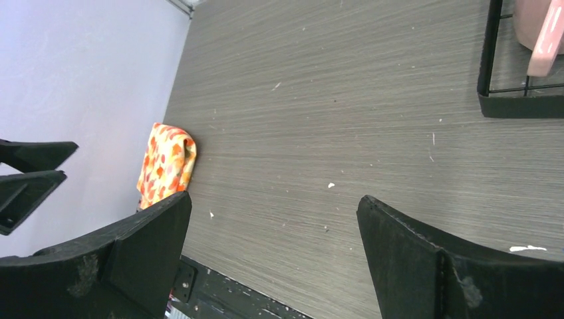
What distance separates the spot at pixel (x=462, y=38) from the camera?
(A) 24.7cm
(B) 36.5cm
B

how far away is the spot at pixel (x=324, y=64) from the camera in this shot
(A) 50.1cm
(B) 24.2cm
A

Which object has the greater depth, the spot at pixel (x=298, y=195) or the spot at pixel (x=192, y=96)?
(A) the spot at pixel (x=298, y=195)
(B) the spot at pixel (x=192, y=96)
B

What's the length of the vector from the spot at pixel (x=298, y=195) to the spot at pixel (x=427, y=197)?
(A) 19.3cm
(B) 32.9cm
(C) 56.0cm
A

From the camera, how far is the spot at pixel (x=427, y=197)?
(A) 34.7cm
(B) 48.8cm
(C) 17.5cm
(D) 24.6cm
A

